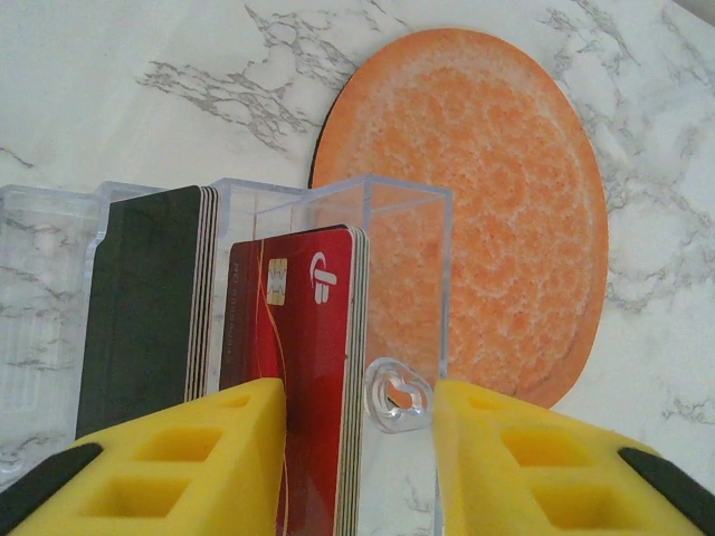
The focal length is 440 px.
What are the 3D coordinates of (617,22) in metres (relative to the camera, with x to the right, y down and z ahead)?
(0.196, -0.183, 0.325)

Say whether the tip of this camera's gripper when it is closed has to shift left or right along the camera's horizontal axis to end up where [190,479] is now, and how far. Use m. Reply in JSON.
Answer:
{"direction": "left", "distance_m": 0.023}

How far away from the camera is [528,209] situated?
25.3cm

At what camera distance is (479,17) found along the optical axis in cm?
25.3

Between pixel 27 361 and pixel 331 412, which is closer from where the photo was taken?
pixel 331 412

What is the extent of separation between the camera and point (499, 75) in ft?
0.813

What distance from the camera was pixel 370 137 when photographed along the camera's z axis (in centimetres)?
20.3

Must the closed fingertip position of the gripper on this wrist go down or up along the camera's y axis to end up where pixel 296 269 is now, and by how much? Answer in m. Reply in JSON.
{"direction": "up", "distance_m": 0.029}

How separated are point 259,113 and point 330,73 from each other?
42 millimetres

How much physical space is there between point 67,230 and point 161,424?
0.355 ft

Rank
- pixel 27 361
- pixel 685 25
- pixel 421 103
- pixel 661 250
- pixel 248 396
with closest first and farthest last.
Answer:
pixel 248 396, pixel 27 361, pixel 421 103, pixel 661 250, pixel 685 25

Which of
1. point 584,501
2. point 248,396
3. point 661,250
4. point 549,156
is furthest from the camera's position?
point 661,250

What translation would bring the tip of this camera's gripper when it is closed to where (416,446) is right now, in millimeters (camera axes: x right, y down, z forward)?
(28, 58, 117)

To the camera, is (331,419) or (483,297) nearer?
(331,419)

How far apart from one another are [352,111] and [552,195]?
0.141 m

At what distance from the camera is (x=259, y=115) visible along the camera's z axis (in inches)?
7.22

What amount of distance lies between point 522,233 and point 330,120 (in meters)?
0.129

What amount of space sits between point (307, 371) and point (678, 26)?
46.0 centimetres

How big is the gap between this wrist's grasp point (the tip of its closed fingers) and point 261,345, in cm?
3.2

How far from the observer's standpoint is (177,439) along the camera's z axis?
0.234ft

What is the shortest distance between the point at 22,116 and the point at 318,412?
0.140 metres

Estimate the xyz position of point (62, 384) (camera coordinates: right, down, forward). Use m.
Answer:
(-0.098, 0.039, 0.144)

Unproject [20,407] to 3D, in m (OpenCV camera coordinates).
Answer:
(-0.107, 0.045, 0.138)

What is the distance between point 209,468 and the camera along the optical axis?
59mm

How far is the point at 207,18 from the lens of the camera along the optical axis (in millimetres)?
175

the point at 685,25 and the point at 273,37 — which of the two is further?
the point at 685,25

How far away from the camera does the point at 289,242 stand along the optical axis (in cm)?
10.6
